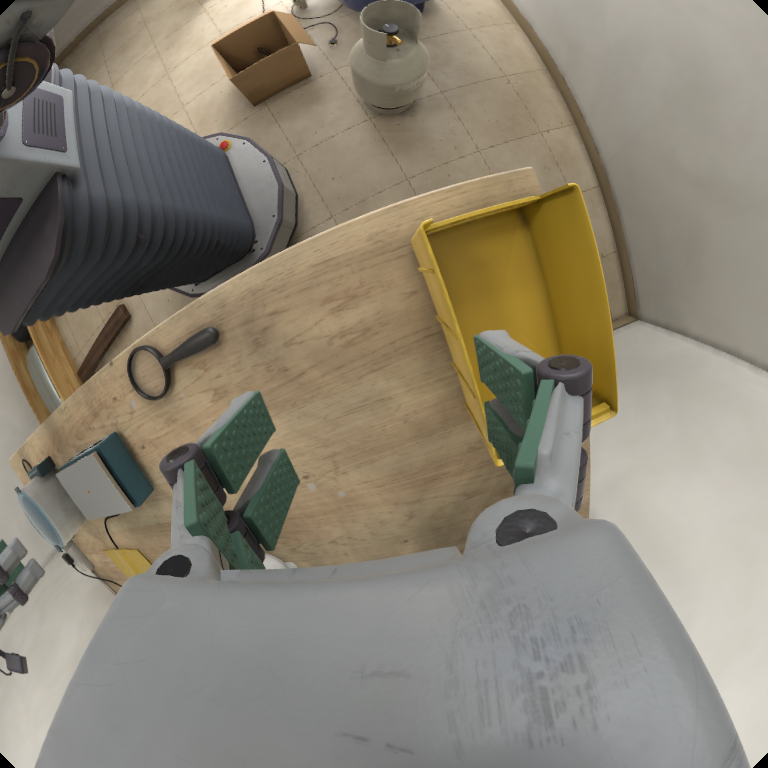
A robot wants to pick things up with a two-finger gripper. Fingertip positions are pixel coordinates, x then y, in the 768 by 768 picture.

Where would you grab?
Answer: [[158, 340], [180, 370]]

